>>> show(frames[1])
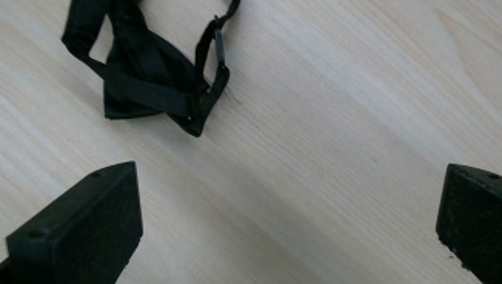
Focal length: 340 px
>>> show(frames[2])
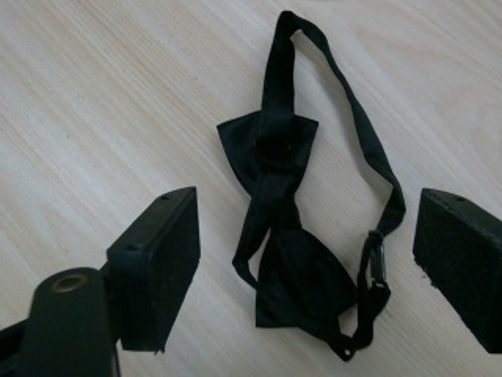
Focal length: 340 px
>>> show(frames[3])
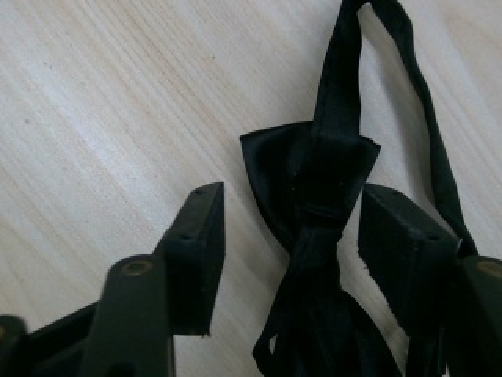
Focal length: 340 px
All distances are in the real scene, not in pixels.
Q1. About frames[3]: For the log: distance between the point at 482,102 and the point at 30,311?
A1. Approximately 183 millimeters.

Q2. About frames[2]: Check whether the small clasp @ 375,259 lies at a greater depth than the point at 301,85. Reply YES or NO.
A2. NO.

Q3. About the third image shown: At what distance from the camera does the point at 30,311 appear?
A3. Approximately 126 millimeters.

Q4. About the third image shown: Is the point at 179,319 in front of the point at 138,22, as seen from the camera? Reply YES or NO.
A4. YES.

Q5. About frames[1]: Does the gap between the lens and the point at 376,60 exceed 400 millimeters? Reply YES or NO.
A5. NO.

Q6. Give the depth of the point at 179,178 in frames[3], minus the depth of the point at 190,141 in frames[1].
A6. -42 millimeters.

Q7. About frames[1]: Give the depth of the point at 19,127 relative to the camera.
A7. Approximately 163 millimeters.

